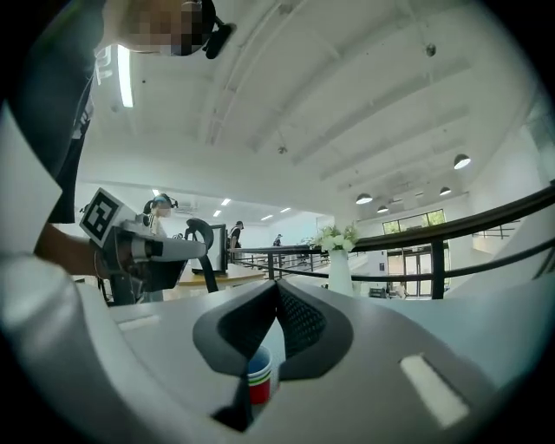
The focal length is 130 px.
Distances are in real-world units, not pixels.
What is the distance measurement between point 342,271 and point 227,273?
118.9 cm

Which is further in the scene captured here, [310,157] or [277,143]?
[310,157]

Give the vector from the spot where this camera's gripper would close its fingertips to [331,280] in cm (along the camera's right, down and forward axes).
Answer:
(21.1, 18.4, 34.9)

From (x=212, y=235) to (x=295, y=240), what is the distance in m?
5.170

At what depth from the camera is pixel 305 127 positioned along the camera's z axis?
2785 mm

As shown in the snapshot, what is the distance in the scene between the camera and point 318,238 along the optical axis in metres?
0.488

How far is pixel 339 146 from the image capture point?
132.35 inches

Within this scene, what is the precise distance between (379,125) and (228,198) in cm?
419.7

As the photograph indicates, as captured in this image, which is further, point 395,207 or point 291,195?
point 395,207

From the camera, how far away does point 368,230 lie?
567.0cm

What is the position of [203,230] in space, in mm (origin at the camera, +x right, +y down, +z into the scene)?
(-345, 54, 557)

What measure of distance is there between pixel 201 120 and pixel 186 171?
1089mm

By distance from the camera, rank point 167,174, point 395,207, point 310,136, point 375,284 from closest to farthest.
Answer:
1. point 167,174
2. point 310,136
3. point 395,207
4. point 375,284

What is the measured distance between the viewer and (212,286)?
1.380ft

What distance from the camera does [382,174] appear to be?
3.860 m

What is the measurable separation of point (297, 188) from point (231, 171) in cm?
208.9

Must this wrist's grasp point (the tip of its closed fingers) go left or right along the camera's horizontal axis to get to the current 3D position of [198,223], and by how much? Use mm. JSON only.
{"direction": "left", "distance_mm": 366}

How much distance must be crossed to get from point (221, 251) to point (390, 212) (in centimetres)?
660.5

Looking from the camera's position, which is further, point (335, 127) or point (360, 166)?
point (360, 166)

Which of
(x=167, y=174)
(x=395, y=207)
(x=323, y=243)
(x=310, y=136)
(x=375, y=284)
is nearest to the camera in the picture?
(x=323, y=243)

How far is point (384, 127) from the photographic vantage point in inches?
96.30

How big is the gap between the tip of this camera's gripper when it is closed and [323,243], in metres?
0.401

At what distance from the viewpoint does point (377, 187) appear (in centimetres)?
466.0

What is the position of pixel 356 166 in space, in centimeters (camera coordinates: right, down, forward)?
(268.3, -179.4, 392.9)

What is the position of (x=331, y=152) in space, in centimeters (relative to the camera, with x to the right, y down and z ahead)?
(162.7, -202.3, 359.9)

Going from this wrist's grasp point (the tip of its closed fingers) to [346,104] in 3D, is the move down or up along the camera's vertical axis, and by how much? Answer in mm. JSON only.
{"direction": "up", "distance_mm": 2489}

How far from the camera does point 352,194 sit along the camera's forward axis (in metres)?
5.760
